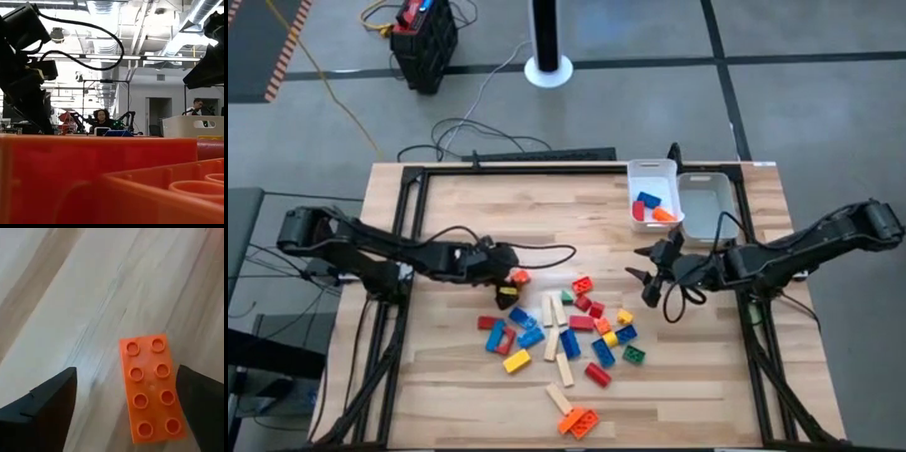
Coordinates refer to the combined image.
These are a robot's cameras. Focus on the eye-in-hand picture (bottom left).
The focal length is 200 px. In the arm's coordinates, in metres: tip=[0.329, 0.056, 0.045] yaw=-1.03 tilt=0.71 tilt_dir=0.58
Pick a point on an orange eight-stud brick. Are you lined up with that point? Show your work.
Orange eight-stud brick: at (150, 387)
Spot straight below the gripper: (124, 381)
Gap right in the picture ≈ 0.016 m
Gap up in the picture ≈ -0.005 m
Picture right, in the arm's axes = (cos(yaw), sin(yaw)) = (cos(-1.03), sin(-1.03)) = (0.515, -0.857)
Picture up, in the arm's axes = (-sin(yaw), cos(yaw)) = (0.857, 0.515)
Move = gap right * picture right + gap up * picture up = 0.016 * (0.515, -0.857) + (-0.005) * (0.857, 0.515) = (0.004, -0.016) m
New position = tip + move = (0.329, 0.056) + (0.004, -0.016) = (0.333, 0.040) m
Length of the move = sqrt(0.004^2 + (-0.016)^2) = 0.016 m
Lined up (within 0.02 m)? 0.016 < 0.02, so yes
